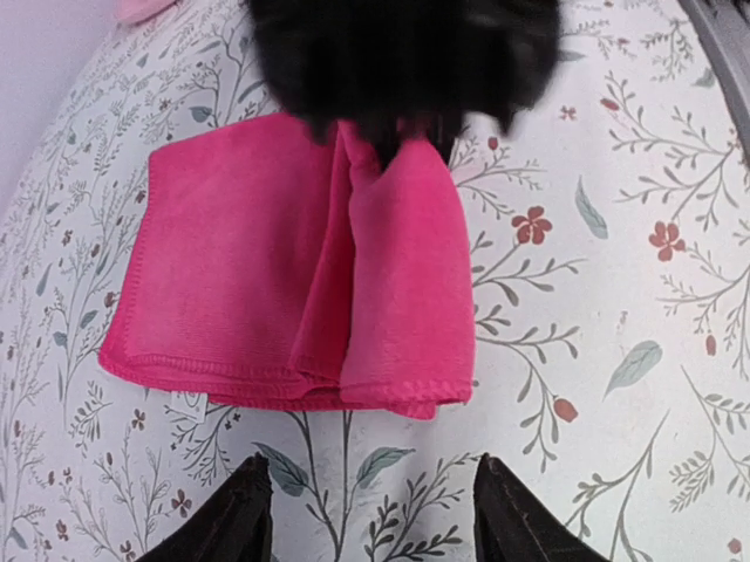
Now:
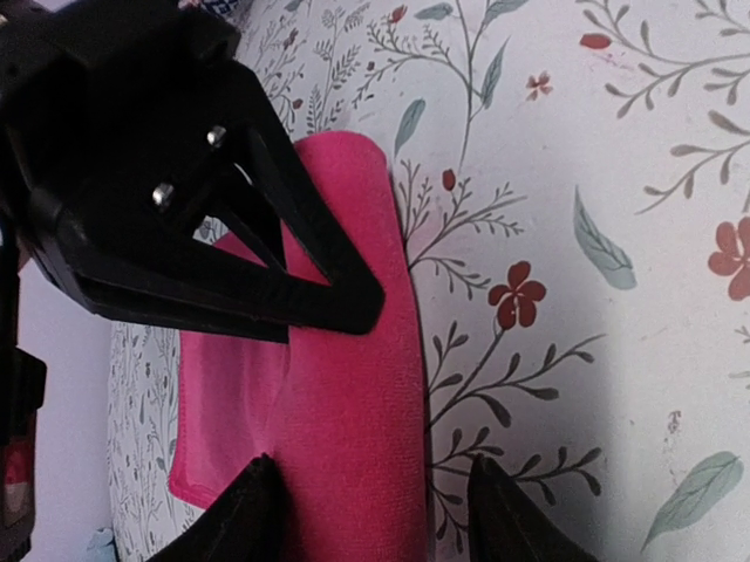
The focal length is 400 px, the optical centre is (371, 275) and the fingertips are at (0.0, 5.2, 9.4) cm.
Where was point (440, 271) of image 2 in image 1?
[476, 197]
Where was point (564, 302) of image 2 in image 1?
[563, 236]
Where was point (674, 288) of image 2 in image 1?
[629, 245]
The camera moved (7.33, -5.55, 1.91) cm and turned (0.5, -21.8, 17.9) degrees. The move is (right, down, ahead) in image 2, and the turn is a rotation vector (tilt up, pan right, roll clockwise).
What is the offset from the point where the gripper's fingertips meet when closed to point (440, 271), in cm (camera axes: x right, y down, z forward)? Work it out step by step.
In image 1: (476, 197)
Lens distortion: small
Corrected for the turn = (476, 197) rotated by (-0.5, 21.8, -17.9) degrees = (626, 126)
Shift in x = 626 − 440 = 186 px
Pixels from centre = 626 − 371 = 255 px
Depth = (focal length × move right − pixels from centre × move ahead) / shift = (400 × 7.33 − 255 × 1.91) / 186 = (2932 − 487.05) / 186 = 2444.95 / 186 = 13.1 cm
Right of the camera = (x − centre x) × depth / focal length = (440 − 371) × 13.1 / 400 = 2.3 cm
Down from the camera = (y − centre y) × depth / focal length = (271 − 275) × 13.1 / 400 = -0.1 cm
From the fingertips = (right, down, depth) − fingertips = (2.3, -0.1, 13.1) − (0.0, 5.2, 9.4) = (2.3, -5.3, 3.7) cm
Is that point where the fingertips would close? no
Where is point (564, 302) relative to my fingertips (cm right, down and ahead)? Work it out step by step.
In image 1: (563, 236)
Lens distortion: large, but it mostly cancels out here
Corrected for the turn = (563, 236) rotated by (-0.5, 21.8, -17.9) degrees = (771, 124)
Shift in x = 771 − 564 = 207 px
Pixels from centre = 771 − 371 = 400 px
Depth = (focal length × move right − pixels from centre × move ahead) / shift = (400 × 7.33 − 400 × 1.91) / 207 = (2932 − 764) / 207 = 2168 / 207 = 10.5 cm
Right of the camera ≈ 5.5 cm
Down from the camera ≈ 0.8 cm
From the fingertips = (right, down, depth) − fingertips = (5.5, 0.8, 10.5) − (0.0, 5.2, 9.4) = (5.5, -4.4, 1.1) cm
Is that point where the fingertips would close? no
